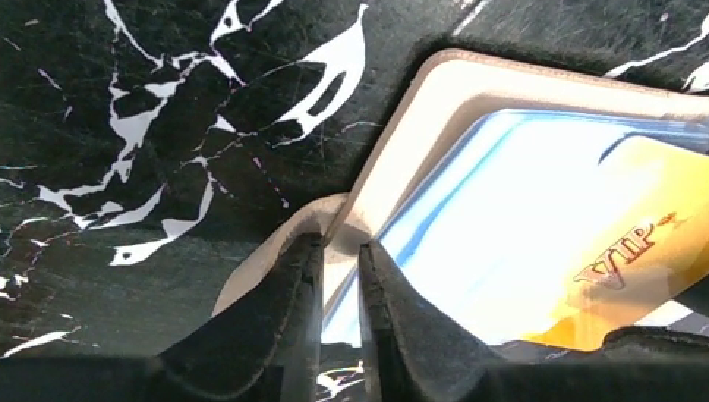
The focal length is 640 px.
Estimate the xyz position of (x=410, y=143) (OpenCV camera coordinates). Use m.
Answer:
(0.011, -0.011, 0.123)

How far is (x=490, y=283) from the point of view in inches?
6.63

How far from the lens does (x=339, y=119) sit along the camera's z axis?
11.9 centimetres

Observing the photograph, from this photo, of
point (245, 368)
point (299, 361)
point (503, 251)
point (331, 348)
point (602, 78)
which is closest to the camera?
point (245, 368)

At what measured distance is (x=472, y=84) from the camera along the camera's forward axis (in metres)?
0.12

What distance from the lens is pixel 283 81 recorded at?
108 millimetres

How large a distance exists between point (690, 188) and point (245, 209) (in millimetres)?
104

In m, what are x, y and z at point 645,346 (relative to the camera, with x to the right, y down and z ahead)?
(0.078, 0.039, 0.171)

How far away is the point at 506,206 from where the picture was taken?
0.14 meters

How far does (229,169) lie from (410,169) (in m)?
0.04

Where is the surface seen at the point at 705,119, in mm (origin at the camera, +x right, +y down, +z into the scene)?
(79, -18, 141)

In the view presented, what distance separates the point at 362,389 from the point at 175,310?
104 millimetres

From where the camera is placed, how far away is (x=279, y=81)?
108mm

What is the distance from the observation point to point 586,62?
0.401 ft

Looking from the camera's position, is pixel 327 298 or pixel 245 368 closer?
pixel 245 368

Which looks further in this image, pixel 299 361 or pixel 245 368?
pixel 299 361

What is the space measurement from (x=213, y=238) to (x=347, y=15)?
0.208 feet

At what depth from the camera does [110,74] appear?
0.10m

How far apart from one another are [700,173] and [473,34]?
0.07 meters

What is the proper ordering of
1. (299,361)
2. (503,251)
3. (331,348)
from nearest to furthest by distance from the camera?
(299,361), (503,251), (331,348)

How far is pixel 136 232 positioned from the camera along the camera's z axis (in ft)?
0.43

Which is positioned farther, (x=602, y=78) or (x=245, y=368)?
(x=602, y=78)
